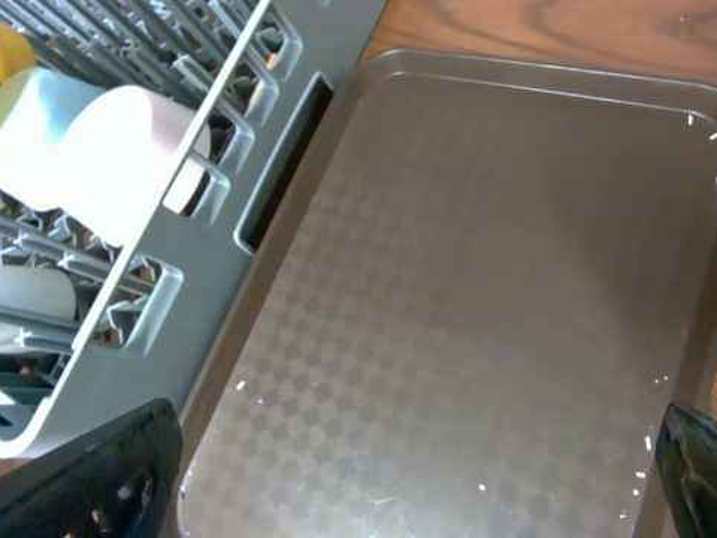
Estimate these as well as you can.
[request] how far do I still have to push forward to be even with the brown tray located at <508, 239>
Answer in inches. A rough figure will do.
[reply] Looks like 9 in.
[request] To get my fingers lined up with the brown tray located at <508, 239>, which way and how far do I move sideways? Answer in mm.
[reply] 61 mm right.
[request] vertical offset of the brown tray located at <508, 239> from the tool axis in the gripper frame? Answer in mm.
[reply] Move 45 mm down.
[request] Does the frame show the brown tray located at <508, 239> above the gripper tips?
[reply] Yes.
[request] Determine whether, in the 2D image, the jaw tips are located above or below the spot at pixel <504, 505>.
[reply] In the 2D image, the jaw tips are above the spot at pixel <504, 505>.
